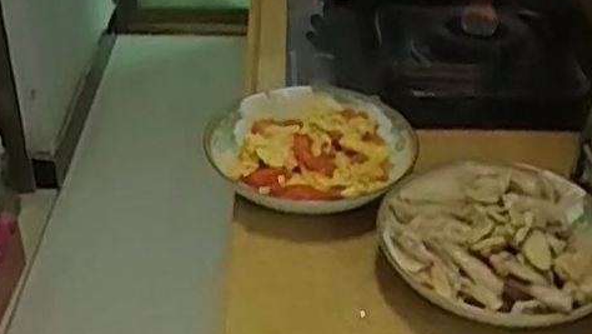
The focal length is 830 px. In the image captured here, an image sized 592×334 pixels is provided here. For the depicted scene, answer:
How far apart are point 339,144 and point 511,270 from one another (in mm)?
210

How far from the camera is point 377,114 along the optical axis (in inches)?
32.85

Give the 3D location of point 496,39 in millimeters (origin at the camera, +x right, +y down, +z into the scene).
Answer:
(242, -154, 999)

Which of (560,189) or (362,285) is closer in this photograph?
(362,285)

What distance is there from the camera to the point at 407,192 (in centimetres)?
73.0

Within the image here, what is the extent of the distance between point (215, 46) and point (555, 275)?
2.066 m

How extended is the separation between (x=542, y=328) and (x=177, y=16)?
204.8cm

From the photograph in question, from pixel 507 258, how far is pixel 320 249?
15.9 centimetres

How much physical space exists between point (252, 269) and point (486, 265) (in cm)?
19.0

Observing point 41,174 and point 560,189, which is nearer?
point 560,189

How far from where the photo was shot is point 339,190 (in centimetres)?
73.7

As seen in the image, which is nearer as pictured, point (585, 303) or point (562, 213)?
point (585, 303)

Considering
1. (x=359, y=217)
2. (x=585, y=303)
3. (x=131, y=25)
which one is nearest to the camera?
(x=585, y=303)

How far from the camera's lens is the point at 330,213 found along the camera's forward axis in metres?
0.728

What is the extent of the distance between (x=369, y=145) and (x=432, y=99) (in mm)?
134

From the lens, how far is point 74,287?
5.694ft

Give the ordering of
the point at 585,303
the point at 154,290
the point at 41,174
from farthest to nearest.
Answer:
the point at 41,174 > the point at 154,290 > the point at 585,303

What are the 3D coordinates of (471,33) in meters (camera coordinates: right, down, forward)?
(0.217, -0.165, 1.020)

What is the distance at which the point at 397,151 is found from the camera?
811mm

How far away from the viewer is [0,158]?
1758 mm

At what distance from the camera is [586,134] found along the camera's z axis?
78.6cm

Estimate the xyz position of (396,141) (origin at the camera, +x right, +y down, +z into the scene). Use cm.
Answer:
(10.0, -2.5, 82.5)

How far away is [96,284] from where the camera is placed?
1.749m
